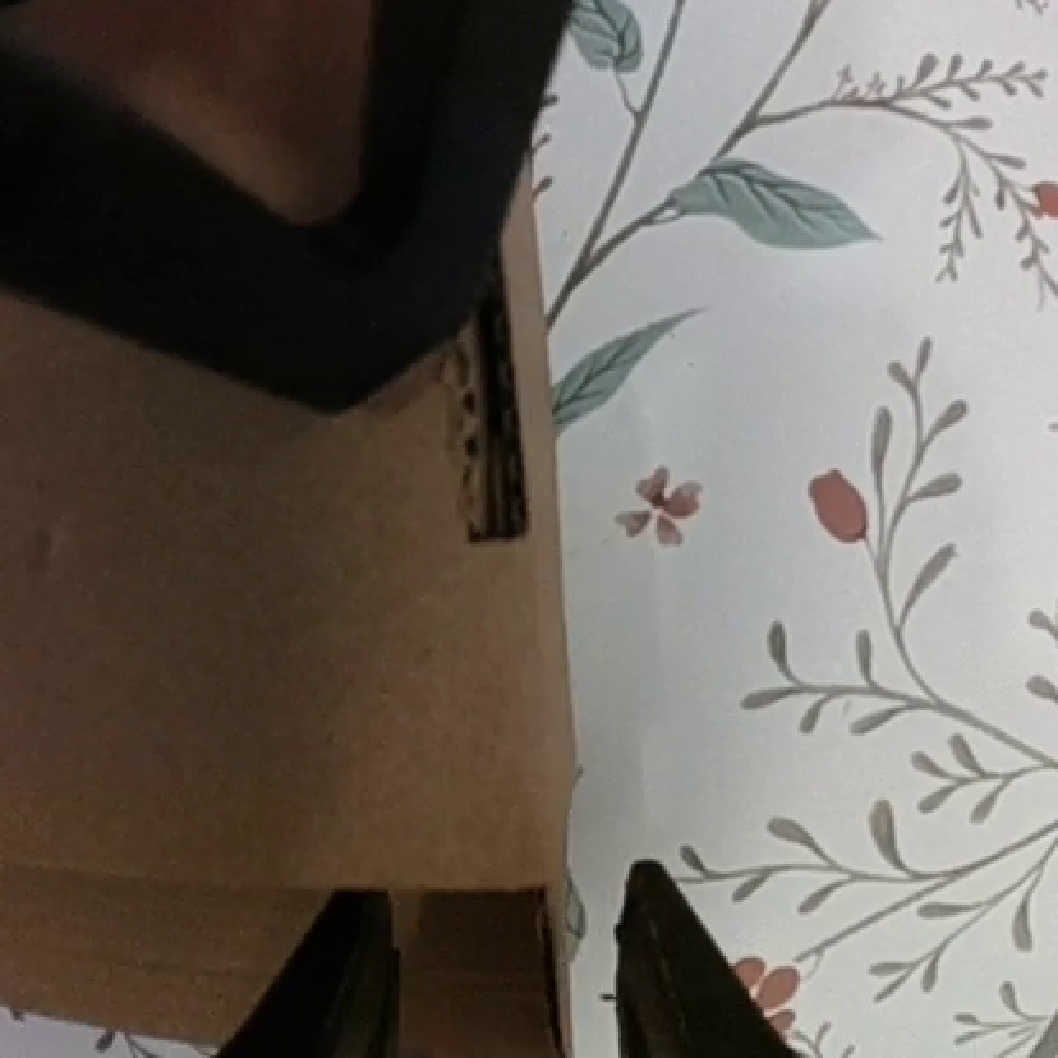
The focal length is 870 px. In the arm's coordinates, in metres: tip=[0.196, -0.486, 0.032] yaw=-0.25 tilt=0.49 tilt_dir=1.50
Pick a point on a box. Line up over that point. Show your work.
Box: pixel (106, 655)
Going straight down, the gripper lands at: (525, 822)
Offset right in the image ≈ -0.034 m
Offset up in the image ≈ 0.033 m
Image right, in the arm's axes = (cos(yaw), sin(yaw)) = (cos(-0.25), sin(-0.25)) = (0.969, -0.247)
Image up, in the arm's axes = (-sin(yaw), cos(yaw)) = (0.247, 0.969)
Move = offset right × image right + offset up × image up = -0.034 × (0.969, -0.247) + 0.033 × (0.247, 0.969) = (-0.025, 0.040) m
Goal = tip + move = (0.196, -0.486) + (-0.025, 0.040) = (0.171, -0.446) m
Distance to move = √((-0.025)² + 0.040²) = 0.047 m
Lined up already (within 0.02 m)? 0.047 ≥ 0.02, so no
